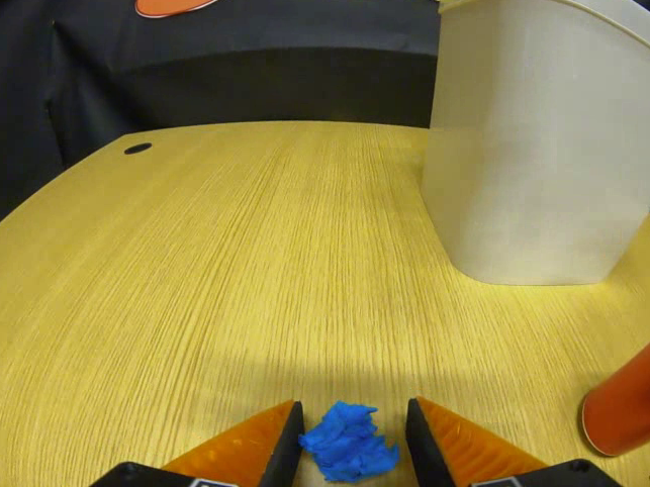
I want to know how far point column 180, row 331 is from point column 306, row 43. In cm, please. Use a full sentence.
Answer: The segment joining point column 180, row 331 and point column 306, row 43 has a length of 58.8cm.
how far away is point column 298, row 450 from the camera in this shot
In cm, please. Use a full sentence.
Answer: The distance between the camera and point column 298, row 450 comes out to 11.8cm.
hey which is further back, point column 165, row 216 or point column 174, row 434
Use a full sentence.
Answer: Between point column 165, row 216 and point column 174, row 434, the one lying at greater depth is point column 165, row 216.
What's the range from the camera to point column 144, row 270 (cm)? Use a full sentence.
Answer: Along the camera's viewing axis, point column 144, row 270 is 24.5cm out.
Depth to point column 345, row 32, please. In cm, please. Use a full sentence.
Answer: Point column 345, row 32 appears at a camera distance of 48.8cm.
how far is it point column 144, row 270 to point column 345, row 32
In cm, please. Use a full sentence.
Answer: The segment joining point column 144, row 270 and point column 345, row 32 has a length of 56.3cm.
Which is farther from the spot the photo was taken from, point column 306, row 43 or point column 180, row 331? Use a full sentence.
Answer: Of point column 306, row 43 and point column 180, row 331, the one farther from the camera is point column 306, row 43.
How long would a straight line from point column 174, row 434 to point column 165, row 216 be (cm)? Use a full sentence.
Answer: distance from point column 174, row 434 to point column 165, row 216 is roughly 25.5cm
